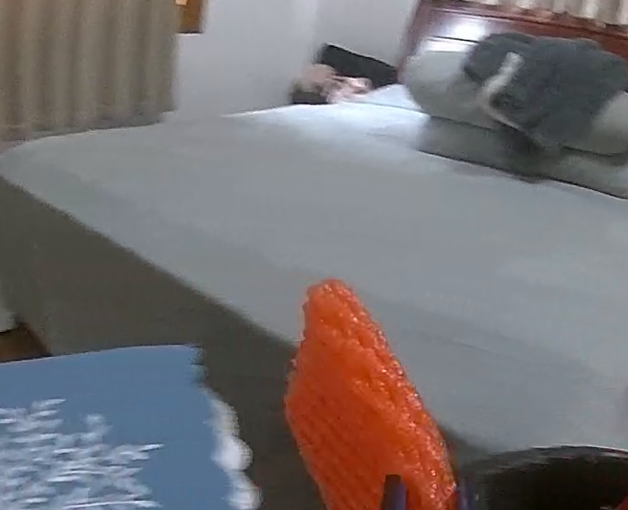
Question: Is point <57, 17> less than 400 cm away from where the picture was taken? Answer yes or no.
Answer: Yes.

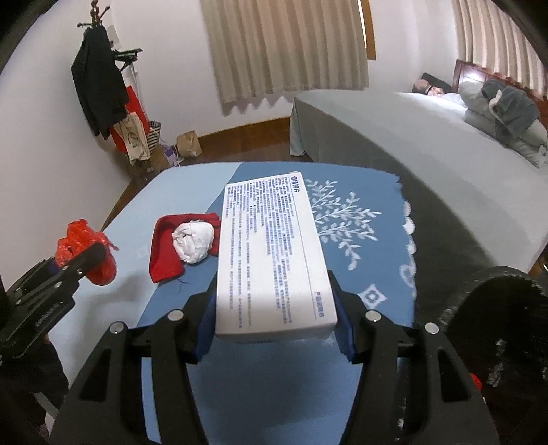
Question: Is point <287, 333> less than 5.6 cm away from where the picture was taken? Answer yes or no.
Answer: No.

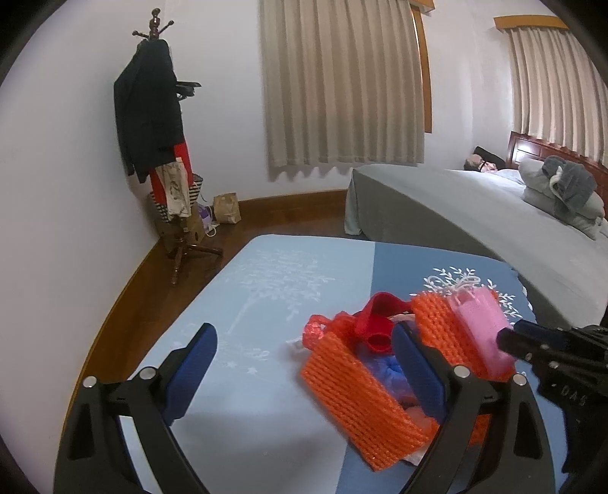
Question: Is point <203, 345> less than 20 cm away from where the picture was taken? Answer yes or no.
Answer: Yes.

